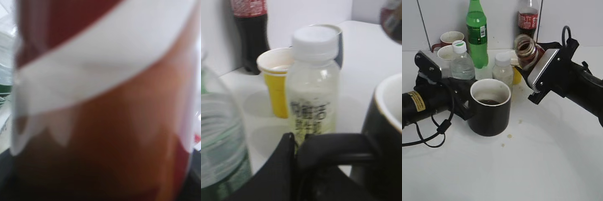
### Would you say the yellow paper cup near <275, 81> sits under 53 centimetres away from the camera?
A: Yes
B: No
A

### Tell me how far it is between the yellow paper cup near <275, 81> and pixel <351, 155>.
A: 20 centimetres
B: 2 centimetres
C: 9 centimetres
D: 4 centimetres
A

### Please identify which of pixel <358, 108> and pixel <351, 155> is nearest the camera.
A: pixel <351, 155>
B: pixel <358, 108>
A

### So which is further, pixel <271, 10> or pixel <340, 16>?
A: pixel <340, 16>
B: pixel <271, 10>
A

